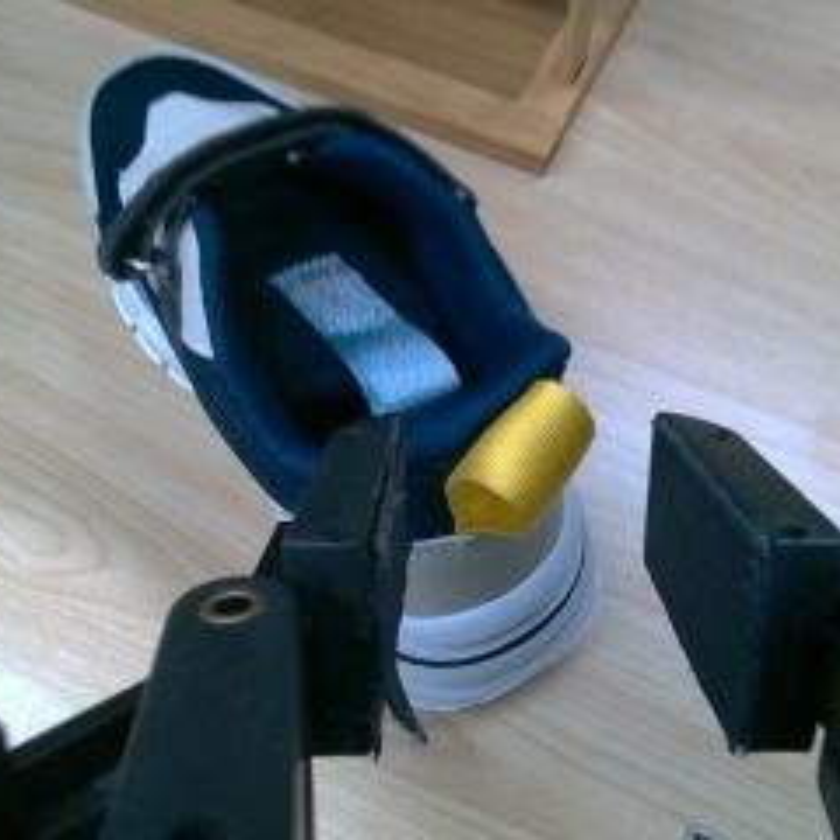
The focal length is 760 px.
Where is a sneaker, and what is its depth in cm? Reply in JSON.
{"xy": [323, 306], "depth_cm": 18.9}
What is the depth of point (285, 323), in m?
0.186
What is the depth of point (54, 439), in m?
0.236
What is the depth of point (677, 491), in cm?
9.3
